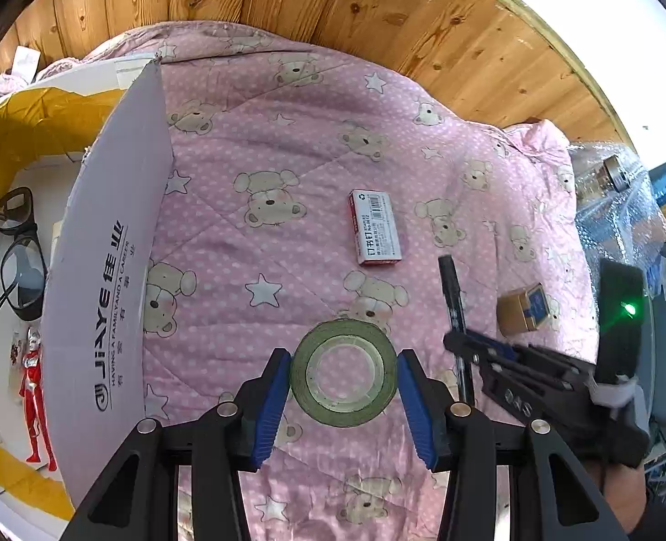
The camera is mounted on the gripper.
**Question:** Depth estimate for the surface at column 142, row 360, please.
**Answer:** ~17.2 centimetres

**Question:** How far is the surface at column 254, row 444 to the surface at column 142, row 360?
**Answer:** ~16.5 centimetres

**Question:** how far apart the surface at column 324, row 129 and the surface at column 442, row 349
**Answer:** ~25.6 centimetres

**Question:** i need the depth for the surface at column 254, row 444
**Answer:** ~6.5 centimetres

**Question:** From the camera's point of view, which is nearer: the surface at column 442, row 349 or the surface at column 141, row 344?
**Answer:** the surface at column 141, row 344

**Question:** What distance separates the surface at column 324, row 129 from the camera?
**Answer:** ~27.1 centimetres

